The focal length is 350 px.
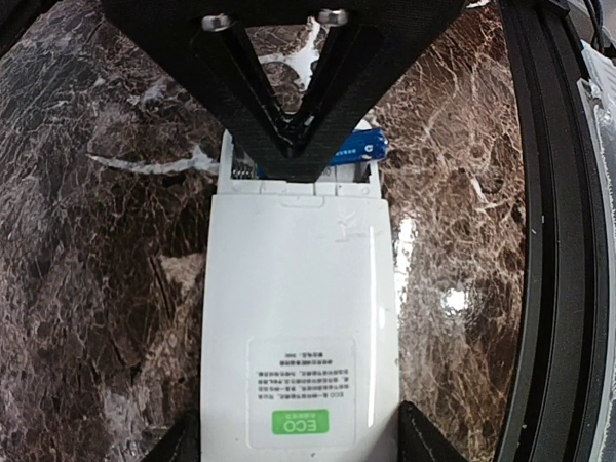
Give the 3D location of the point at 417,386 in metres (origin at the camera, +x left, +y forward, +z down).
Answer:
(-0.037, 0.105, 0.051)

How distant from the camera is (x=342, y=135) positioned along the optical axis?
92 mm

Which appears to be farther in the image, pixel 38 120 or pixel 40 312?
pixel 38 120

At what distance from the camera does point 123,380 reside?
0.10 meters

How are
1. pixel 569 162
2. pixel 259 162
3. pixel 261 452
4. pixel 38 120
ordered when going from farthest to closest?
pixel 569 162, pixel 38 120, pixel 259 162, pixel 261 452

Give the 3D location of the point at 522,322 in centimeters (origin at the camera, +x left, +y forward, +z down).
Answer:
(-8.4, 11.7, 3.5)

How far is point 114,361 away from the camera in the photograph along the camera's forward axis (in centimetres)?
9.6

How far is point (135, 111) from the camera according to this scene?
12.9 cm

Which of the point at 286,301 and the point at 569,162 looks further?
the point at 569,162

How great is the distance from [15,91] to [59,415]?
0.15 meters

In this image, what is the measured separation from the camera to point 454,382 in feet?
0.35

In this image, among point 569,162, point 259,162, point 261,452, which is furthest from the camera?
point 569,162

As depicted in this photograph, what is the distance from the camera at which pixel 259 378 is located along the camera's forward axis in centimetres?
8.6

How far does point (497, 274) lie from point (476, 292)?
1.3 cm

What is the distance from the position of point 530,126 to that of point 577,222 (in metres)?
0.05

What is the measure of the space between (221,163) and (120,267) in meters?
0.05

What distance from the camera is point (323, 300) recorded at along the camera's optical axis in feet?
0.31

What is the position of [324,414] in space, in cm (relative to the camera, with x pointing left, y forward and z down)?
(-0.5, 8.4, 4.8)

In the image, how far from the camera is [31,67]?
0.13 metres

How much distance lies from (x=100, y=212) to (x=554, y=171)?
0.664ft

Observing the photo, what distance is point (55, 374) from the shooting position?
0.09 metres

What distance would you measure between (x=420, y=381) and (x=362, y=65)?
0.316 ft
